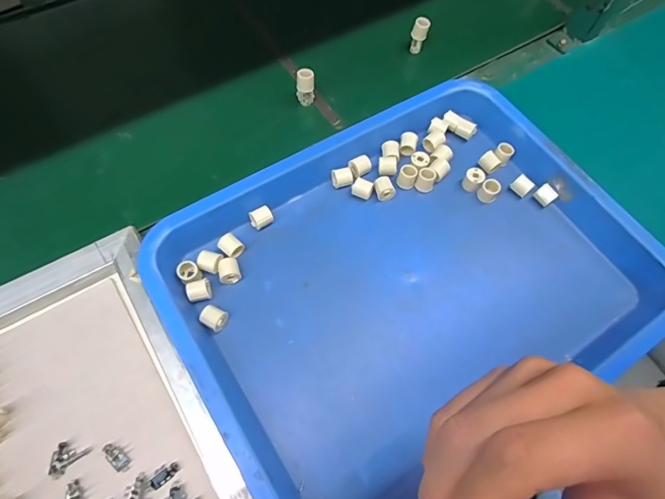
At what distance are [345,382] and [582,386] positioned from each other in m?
0.234

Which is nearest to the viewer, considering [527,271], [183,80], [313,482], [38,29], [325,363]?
[313,482]

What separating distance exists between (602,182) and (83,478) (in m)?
1.030

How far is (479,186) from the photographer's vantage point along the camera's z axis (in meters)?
0.445

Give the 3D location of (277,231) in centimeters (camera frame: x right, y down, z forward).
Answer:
(-5.7, -1.8, 43.2)

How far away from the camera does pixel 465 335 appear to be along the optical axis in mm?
382

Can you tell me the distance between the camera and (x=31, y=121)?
0.597 metres

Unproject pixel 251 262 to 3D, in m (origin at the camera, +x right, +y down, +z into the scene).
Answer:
(-0.081, 0.014, 0.413)

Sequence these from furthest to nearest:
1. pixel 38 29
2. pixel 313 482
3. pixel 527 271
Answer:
pixel 38 29, pixel 527 271, pixel 313 482

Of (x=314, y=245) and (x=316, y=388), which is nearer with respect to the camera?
(x=316, y=388)

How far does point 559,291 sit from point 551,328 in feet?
0.146

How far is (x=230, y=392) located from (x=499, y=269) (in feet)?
0.933

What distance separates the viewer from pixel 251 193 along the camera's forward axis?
42.9 centimetres

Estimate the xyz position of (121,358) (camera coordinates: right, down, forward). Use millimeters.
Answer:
(-190, 100, 369)

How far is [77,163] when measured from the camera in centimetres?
46.3

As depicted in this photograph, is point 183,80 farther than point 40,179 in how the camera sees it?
Yes

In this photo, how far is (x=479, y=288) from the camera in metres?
0.406

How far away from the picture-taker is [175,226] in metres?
0.391

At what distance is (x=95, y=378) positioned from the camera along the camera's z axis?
0.362 metres

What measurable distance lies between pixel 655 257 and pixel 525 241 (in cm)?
11.6

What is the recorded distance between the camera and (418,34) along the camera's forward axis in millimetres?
545

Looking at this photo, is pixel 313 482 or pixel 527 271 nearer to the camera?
pixel 313 482

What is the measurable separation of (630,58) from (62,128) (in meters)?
0.973
